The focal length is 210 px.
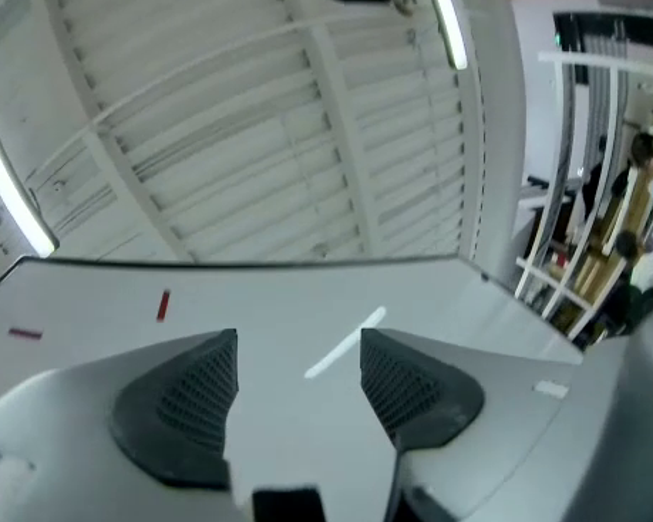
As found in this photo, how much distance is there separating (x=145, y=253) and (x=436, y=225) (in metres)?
3.124

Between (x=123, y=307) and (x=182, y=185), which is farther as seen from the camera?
(x=182, y=185)

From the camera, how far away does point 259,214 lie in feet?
5.271

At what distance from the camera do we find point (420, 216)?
2.393 metres

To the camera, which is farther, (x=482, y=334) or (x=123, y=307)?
(x=482, y=334)

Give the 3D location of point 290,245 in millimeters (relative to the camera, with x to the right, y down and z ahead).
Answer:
(-316, -137, 1888)

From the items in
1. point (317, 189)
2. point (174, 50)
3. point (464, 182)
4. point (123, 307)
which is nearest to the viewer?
point (123, 307)

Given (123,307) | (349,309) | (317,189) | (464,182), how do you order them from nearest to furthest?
(123,307)
(349,309)
(317,189)
(464,182)

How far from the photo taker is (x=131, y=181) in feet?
3.201

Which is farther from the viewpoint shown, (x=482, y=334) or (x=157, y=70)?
(x=157, y=70)

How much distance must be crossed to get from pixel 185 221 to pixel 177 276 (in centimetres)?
135.9

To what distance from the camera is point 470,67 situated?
1470mm

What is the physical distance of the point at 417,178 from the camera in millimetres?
2073

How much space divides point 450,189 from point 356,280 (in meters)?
2.566

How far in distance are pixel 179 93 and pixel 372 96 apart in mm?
1433

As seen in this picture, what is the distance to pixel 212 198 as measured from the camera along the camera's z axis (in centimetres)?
138.3

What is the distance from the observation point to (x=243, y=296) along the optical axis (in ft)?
1.120

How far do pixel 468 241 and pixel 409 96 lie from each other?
2.311 metres

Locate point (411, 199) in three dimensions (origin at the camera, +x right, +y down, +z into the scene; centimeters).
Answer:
(93.3, -63.9, 219.7)

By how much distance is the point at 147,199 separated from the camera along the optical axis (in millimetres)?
1121

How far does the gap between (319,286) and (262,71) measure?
4.839 ft

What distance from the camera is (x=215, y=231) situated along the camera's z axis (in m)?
1.530

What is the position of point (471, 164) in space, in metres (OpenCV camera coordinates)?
(1.815, -1.115, 2.233)
